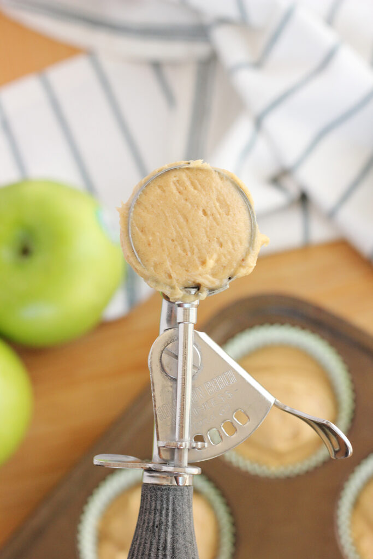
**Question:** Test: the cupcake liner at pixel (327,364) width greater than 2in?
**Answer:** yes

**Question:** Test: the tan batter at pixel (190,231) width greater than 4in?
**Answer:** no

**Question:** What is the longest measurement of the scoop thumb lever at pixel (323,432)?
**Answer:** 1.2in

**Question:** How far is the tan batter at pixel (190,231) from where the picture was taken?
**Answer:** 9.1in

